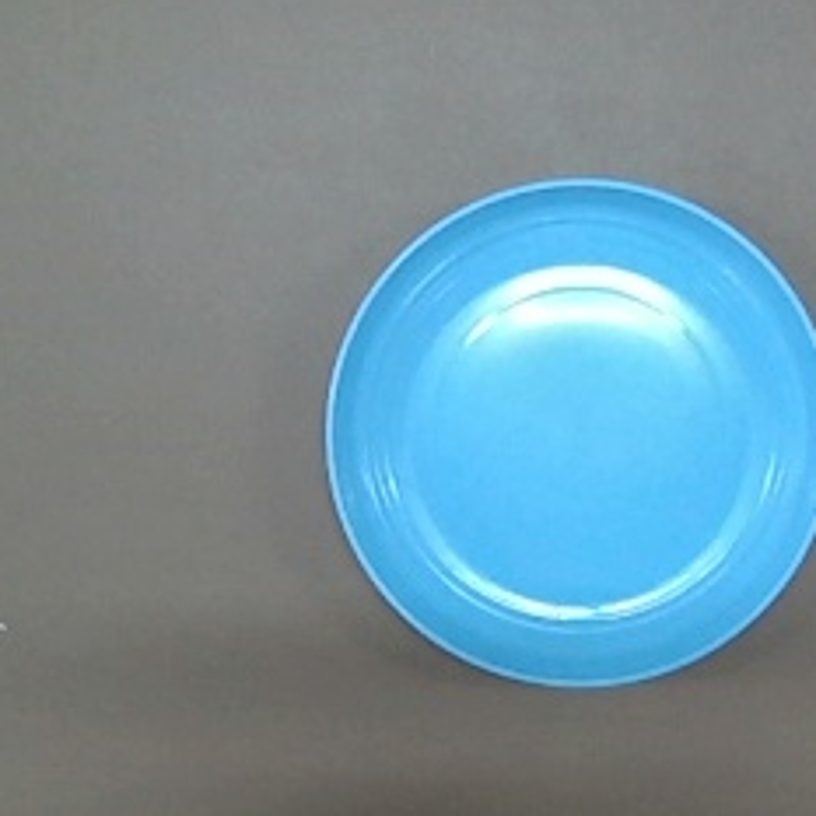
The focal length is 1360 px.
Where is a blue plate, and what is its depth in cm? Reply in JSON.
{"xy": [583, 432], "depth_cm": 54.4}
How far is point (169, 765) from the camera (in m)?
0.563
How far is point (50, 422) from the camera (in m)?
0.546
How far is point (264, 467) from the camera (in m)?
0.550
